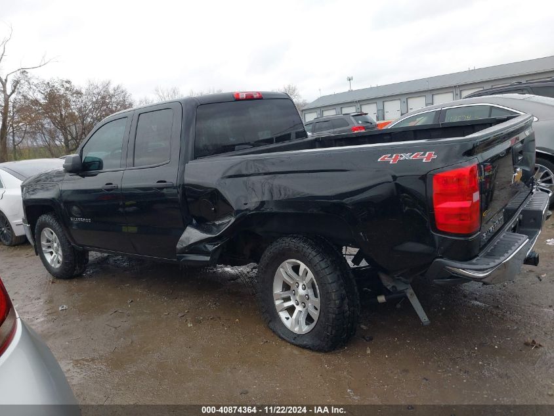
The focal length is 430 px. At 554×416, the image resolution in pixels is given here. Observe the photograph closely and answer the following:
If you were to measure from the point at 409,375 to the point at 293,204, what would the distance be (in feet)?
4.47

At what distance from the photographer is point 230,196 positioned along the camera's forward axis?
3.34 metres

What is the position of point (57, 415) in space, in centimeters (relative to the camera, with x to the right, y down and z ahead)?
(-83, 79, 164)

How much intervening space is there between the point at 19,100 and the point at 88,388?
89.2 ft

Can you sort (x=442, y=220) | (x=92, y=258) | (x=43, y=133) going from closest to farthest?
1. (x=442, y=220)
2. (x=92, y=258)
3. (x=43, y=133)

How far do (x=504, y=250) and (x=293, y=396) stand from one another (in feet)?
5.31

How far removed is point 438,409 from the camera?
2.48 metres

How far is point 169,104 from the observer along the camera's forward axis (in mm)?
3980

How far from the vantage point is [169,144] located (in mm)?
3890

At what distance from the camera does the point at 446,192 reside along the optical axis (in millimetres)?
2407

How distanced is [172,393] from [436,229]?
2010 mm

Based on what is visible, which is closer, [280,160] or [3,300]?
[3,300]

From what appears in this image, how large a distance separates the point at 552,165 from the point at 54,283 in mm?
6738

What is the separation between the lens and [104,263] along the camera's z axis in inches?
243

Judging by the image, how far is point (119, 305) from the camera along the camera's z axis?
4.52 meters

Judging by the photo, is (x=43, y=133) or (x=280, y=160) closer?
(x=280, y=160)

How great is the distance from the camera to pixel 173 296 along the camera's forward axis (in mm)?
4605

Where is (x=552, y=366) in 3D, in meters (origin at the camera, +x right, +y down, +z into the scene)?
(1.76, 1.01, 2.77)

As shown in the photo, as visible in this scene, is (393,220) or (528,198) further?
(528,198)

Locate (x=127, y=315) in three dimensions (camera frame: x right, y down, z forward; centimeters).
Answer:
(-148, 105, 426)

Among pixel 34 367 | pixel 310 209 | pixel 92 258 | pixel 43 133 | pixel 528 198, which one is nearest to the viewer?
pixel 34 367

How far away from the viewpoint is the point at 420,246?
2581mm

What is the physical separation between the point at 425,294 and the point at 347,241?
1.46 meters
